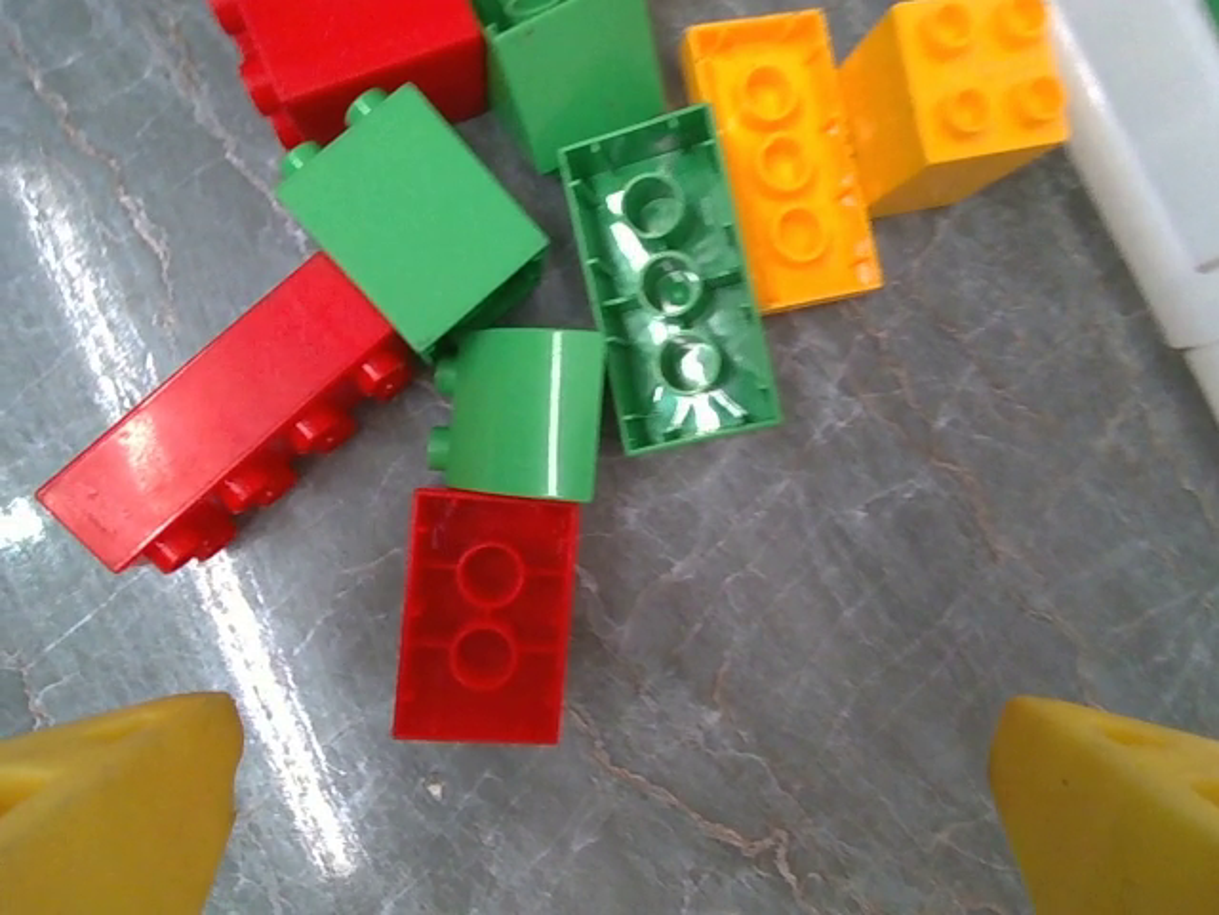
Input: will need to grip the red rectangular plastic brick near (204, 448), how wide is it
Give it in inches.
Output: 1.2 inches
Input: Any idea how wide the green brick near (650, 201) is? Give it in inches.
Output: 1.2 inches
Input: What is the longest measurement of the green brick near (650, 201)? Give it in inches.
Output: 2.5 inches
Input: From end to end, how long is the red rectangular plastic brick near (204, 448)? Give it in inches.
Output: 2.5 inches
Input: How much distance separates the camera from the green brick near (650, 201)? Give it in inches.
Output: 6.1 inches
